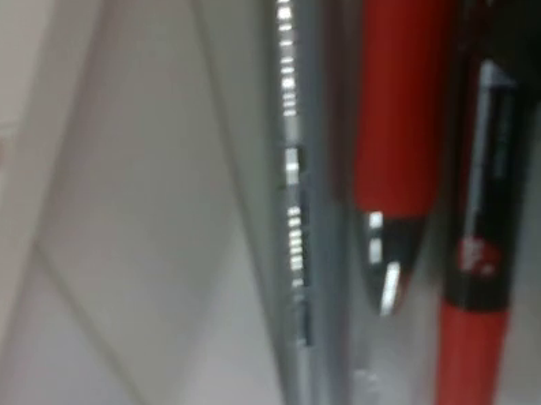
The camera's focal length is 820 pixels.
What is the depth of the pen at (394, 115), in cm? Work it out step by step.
True span ≈ 1.1 cm
Endpoints: (360, 113), (444, 118)
Span in pixels = √((444 - 360)² + (118 - 113)²) = 84 px
Distance = focal length · true span / span in pixels = 820 · 1.1 / 84 = 10.7 cm
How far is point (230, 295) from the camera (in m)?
0.128
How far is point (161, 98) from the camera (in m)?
0.114
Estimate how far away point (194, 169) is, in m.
0.119
